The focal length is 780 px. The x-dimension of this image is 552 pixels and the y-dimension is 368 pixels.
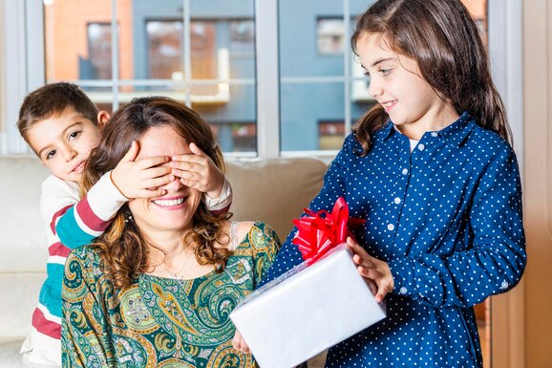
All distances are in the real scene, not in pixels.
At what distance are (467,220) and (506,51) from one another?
210cm

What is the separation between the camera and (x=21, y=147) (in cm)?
331

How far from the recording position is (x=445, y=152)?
1472 mm

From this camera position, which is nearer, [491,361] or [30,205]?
[30,205]

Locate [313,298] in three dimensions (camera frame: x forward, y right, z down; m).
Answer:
(1.29, 0.06, 0.19)

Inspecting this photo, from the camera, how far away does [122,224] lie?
1.63 m

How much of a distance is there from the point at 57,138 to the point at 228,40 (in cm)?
366

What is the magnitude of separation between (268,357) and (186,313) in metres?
0.31

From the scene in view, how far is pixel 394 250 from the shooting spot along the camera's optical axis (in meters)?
1.50

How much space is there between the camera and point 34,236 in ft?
8.78

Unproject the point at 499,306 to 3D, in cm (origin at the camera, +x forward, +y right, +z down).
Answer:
(340, 97, 53)

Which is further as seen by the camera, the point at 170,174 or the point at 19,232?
the point at 19,232

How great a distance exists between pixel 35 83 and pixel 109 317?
2.09 metres

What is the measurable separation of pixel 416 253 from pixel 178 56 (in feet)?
21.5

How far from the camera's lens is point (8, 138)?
330cm

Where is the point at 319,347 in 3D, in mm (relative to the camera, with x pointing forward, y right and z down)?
(1322, 73, 276)

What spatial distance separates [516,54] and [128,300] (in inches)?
92.1

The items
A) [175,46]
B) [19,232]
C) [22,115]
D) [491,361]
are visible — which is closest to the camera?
[22,115]

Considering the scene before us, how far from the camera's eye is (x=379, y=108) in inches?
65.4

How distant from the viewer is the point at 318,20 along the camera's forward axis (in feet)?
27.8

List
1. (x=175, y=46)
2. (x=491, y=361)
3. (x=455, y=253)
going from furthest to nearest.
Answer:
(x=175, y=46) → (x=491, y=361) → (x=455, y=253)

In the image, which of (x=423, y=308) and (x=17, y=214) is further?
(x=17, y=214)

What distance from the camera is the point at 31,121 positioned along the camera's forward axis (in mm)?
2040
